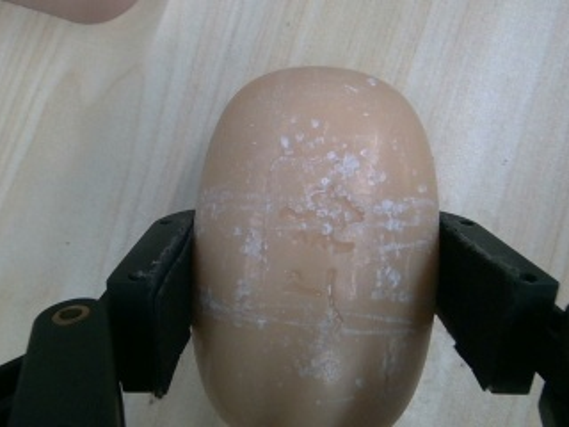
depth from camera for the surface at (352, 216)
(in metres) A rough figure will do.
Roughly 0.07m
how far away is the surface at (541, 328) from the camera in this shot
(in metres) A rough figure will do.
Roughly 0.07m
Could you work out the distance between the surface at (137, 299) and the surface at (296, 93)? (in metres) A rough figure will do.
Roughly 0.05m
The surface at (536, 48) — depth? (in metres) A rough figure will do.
Roughly 0.13m
